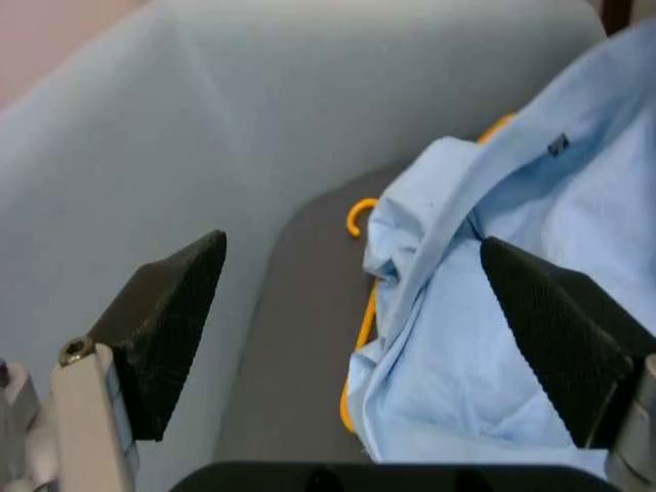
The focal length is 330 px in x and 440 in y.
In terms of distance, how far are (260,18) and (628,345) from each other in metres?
0.519

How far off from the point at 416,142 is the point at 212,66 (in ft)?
1.157

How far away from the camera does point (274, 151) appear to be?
612 millimetres

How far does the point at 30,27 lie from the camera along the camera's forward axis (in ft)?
1.482

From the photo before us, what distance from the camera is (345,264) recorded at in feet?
1.697

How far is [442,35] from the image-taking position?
461mm

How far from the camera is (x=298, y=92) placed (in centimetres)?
54.0

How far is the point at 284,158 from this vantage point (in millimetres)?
613

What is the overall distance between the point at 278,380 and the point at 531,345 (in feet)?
1.379

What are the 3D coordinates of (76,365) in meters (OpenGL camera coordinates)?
(-0.055, -0.020, -0.073)

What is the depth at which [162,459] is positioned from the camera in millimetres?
418

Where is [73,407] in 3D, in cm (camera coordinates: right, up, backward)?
(-5.0, -2.4, -6.6)

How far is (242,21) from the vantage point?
0.491 m

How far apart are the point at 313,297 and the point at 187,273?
425 millimetres

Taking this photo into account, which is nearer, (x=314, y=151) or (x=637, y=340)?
(x=637, y=340)

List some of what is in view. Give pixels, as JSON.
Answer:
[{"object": "orange hanger", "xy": [366, 325]}]

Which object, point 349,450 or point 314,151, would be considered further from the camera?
point 314,151
